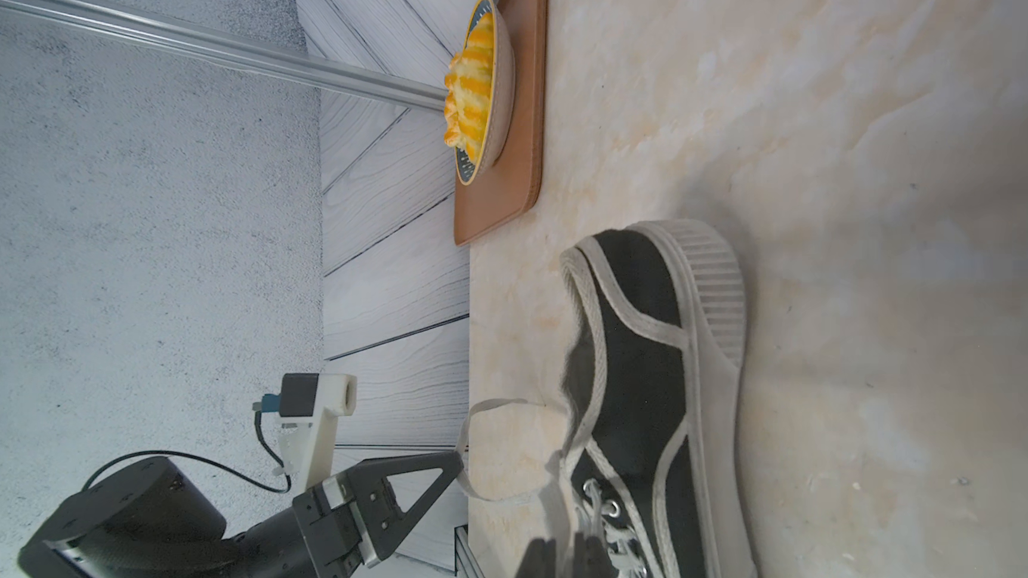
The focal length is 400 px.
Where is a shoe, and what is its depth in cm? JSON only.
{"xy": [654, 284], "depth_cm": 17.0}
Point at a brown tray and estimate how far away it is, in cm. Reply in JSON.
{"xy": [499, 197], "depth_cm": 48.9}
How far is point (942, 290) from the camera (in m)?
0.125
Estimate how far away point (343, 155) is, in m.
0.656
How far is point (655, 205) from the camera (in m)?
0.247
